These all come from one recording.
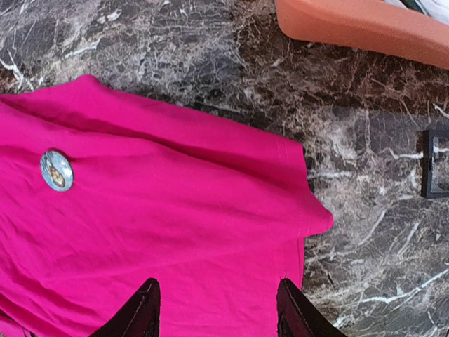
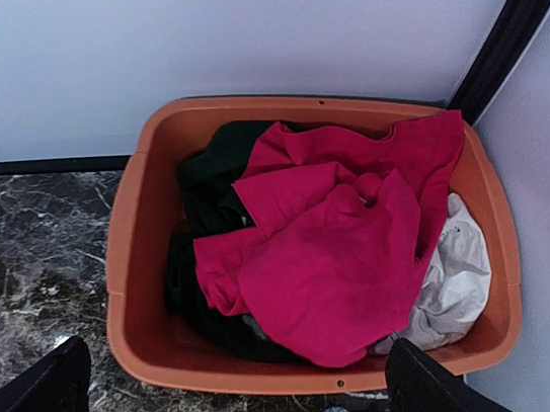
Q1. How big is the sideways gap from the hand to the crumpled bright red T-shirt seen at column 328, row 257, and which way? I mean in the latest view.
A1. Taken left-right from the claw, the crumpled bright red T-shirt seen at column 328, row 257 is located 6.6 centimeters right.

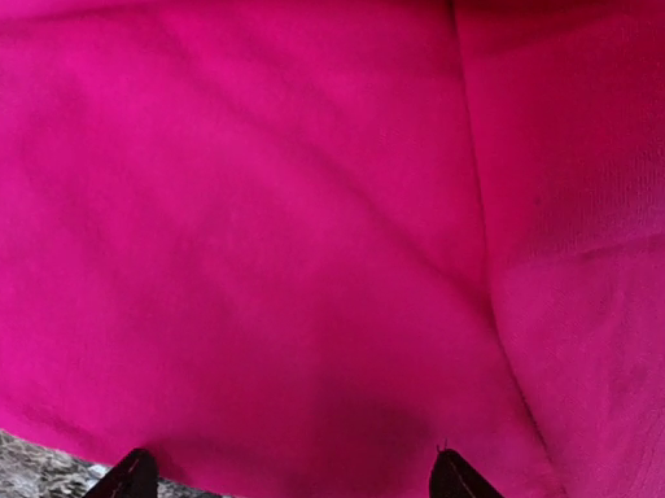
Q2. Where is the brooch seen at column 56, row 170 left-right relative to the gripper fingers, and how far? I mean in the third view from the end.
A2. The TCP must translate sideways to align with the brooch seen at column 56, row 170, by 16.3 centimeters left.

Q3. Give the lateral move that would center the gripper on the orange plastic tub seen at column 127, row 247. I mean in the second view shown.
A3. The lateral move that lines the hand up with the orange plastic tub seen at column 127, row 247 is 9.7 centimeters left.

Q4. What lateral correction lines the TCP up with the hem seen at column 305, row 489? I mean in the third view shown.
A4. To line the gripper up with the hem seen at column 305, row 489, it needs to move 0.3 centimeters right.

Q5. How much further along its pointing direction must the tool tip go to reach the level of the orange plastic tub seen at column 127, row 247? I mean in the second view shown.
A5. Only counting the approach direction, the orange plastic tub seen at column 127, row 247 is forward of the fingertip plane by 17.5 centimeters.

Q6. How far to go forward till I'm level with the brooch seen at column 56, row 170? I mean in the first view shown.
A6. For the fingertips to be even with the brooch seen at column 56, row 170, the arm must advance 12.1 centimeters.

